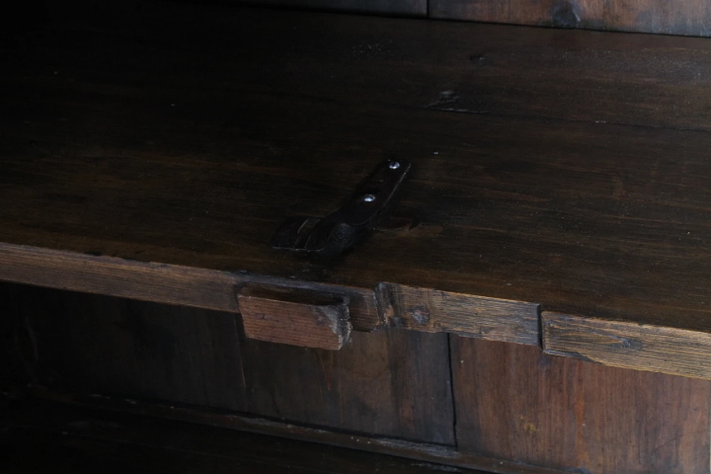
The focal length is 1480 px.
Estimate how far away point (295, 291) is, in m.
0.893
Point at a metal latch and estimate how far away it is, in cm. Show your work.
Position in the image: (345, 217)
Endpoints: (281, 248), (409, 169)
Size in pixels = sqrt((409 - 281)**2 + (248 - 169)**2) = 150 px
Physical size ~ 9.5 cm
Depth = focal length * physical size / size in pixels = 1480 * 9.5 / 150 = 93.7 cm
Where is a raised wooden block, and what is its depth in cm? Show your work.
Position in the image: (294, 317)
Endpoints: (239, 305), (350, 327)
Size in pixels = sqrt((350 - 239)**2 + (327 - 305)**2) = 113 px
Physical size ~ 6.8 cm
Depth = focal length * physical size / size in pixels = 1480 * 6.8 / 113 = 89.1 cm
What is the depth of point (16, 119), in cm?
108.7
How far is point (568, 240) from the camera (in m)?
0.896
